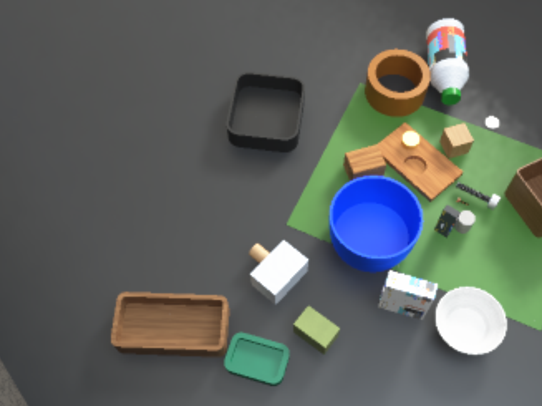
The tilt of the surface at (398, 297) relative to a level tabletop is 89°.
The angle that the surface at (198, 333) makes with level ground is 0°.
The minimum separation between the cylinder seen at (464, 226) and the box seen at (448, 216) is 0.4 in.
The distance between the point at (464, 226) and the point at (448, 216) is 1.8 in.
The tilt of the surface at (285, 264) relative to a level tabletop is 0°.
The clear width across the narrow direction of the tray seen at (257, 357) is 1.6 in.
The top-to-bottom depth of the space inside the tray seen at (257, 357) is 0.3 in.
